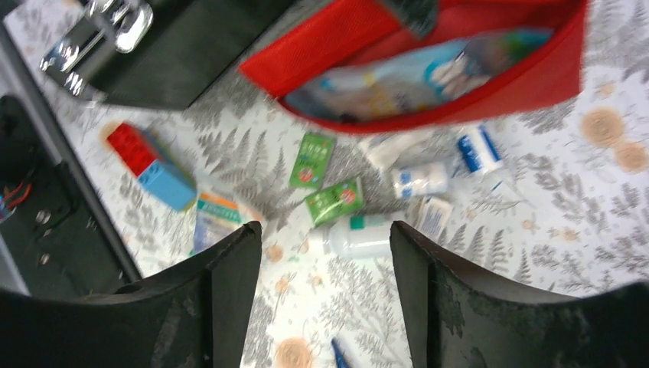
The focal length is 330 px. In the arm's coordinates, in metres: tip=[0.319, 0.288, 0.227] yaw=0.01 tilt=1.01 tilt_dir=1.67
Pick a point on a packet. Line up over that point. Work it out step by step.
Packet: pixel (316, 146)
Spot straight below the gripper: (356, 228)
Offset right in the image ≈ -0.044 m
Offset up in the image ≈ 0.092 m
Image right, in the arm's axes = (cos(yaw), sin(yaw)) = (cos(0.01), sin(0.01)) = (1.000, 0.010)
Image up, in the arm's axes = (-sin(yaw), cos(yaw)) = (-0.010, 1.000)
Move = offset right × image right + offset up × image up = -0.044 × (1.000, 0.010) + 0.092 × (-0.010, 1.000) = (-0.045, 0.092) m
New position = tip + move = (0.319, 0.288) + (-0.045, 0.092) = (0.274, 0.380) m
Length of the move = √((-0.045)² + 0.092²) = 0.102 m
Lined up before moving (within 0.02 m)? 0.102 ≥ 0.02, so no
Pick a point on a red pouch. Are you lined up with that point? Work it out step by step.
Red pouch: pixel (352, 34)
Spot straight below the gripper: (356, 228)
Offset right in the image ≈ 0.013 m
Offset up in the image ≈ 0.103 m
Image right, in the arm's axes = (cos(yaw), sin(yaw)) = (cos(0.01), sin(0.01)) = (1.000, 0.010)
Image up, in the arm's axes = (-sin(yaw), cos(yaw)) = (-0.010, 1.000)
Move = offset right × image right + offset up × image up = 0.013 × (1.000, 0.010) + 0.103 × (-0.010, 1.000) = (0.012, 0.103) m
New position = tip + move = (0.319, 0.288) + (0.012, 0.103) = (0.331, 0.391) m
Length of the move = √(0.012² + 0.103²) = 0.104 m
Lined up (within 0.02 m)? 0.104 ≥ 0.02, so no
